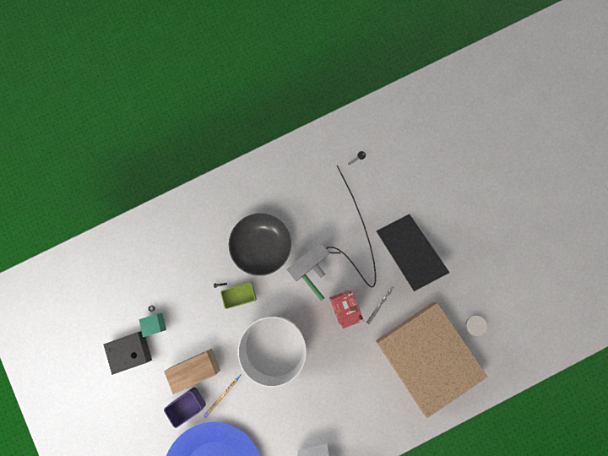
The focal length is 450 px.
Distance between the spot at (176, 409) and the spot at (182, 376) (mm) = 97
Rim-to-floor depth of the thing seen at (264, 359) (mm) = 77
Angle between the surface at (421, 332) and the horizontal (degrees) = 0
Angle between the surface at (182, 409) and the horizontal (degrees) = 0
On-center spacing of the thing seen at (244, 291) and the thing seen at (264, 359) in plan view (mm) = 138
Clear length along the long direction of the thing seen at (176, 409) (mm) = 66
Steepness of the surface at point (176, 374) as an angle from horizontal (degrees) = 0
